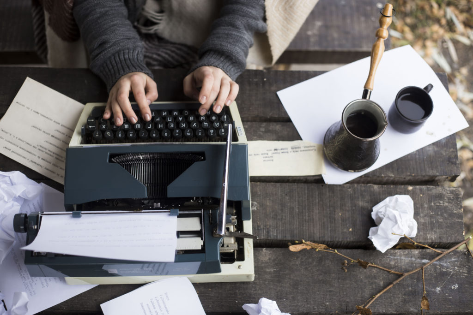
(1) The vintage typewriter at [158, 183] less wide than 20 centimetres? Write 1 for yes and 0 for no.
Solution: 0
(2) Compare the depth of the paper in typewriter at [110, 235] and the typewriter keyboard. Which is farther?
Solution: the typewriter keyboard
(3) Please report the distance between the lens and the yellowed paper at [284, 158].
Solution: 89.5 centimetres
